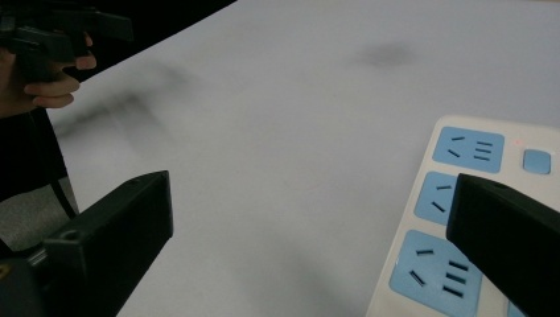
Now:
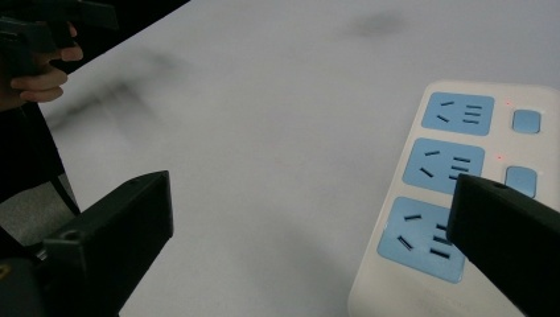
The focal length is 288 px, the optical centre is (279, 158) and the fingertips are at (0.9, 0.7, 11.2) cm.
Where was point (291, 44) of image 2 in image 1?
[301, 67]
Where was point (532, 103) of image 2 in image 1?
[542, 144]
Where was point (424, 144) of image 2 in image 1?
[436, 178]
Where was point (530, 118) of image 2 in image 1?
[540, 158]
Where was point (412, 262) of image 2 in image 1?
[425, 298]
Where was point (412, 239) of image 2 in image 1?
[425, 275]
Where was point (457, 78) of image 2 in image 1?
[466, 113]
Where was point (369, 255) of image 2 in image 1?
[380, 288]
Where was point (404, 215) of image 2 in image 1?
[416, 250]
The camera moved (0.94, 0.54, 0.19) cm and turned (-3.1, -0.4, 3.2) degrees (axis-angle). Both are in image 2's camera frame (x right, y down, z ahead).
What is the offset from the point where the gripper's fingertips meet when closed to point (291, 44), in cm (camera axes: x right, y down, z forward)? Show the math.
Match in image 1: (301, 67)
Lens distortion: small
With the camera's turn undone = (301, 67) rotated by (3.1, 0.4, -3.2) degrees = (298, 48)
Disparity in x = 298 − 291 = 7 px, too small to triangulate
Estimated depth ≈ 33.6 cm
Right of the camera = (x − centre x) × depth ÷ focal length = (291 − 279) × 33.6 ÷ 288 = 1.4 cm
Down from the camera = (y − centre y) × depth ÷ focal length = (44 − 158) × 33.6 ÷ 288 = -13.3 cm
Offset = (right, down, depth) − fingertips = (1.4, -13.3, 33.6) − (0.9, 0.7, 11.2) = (0.5, -14.0, 22.4) cm
Between the fingers? no
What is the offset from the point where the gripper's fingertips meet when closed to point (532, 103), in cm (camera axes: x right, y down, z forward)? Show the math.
Match in image 1: (542, 144)
Lens distortion: small
With the camera's turn undone = (542, 144) rotated by (3.1, 0.4, -3.2) degrees = (546, 113)
Disparity in x = 546 − 532 = 14 px
Pixels from centre = 546 − 279 = 267 px
Depth = (focal length × move right − pixels from centre × move ahead) ÷ disparity = (288 × 0.94 − 267 × 0.19) ÷ 14 = (270.72 − 50.73) ÷ 14 = 219.99 ÷ 14 = 15.7 cm
Right of the camera ≈ 14.0 cm
Down from the camera ≈ -3.0 cm
Offset = (right, down, depth) − fingertips = (14.0, -3.0, 15.7) − (0.9, 0.7, 11.2) = (13.1, -3.7, 4.5) cm
Between the fingers? no
